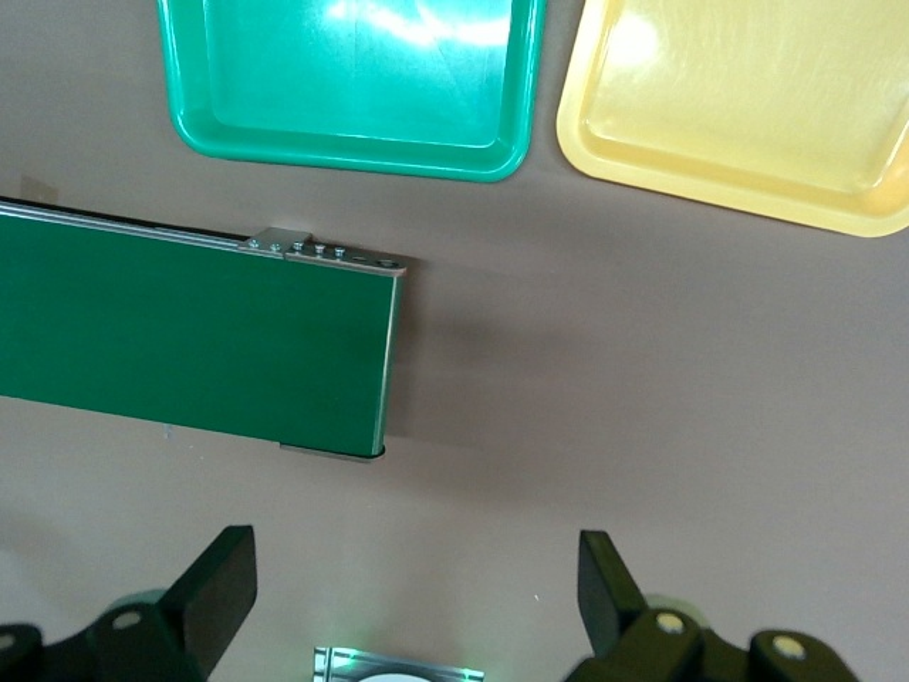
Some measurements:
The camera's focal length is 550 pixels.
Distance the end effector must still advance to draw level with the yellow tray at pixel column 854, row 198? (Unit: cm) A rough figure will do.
24 centimetres
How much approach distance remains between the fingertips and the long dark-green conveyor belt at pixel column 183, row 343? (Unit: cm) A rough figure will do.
25 centimetres
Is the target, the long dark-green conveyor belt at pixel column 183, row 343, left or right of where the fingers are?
left
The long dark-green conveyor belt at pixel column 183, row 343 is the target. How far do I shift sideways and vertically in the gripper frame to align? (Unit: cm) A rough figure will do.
left by 19 centimetres, up by 3 centimetres
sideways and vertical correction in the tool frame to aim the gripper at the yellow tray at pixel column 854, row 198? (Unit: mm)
right by 298 millimetres, up by 137 millimetres
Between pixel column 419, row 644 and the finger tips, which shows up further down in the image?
pixel column 419, row 644
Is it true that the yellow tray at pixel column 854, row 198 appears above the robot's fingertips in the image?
yes
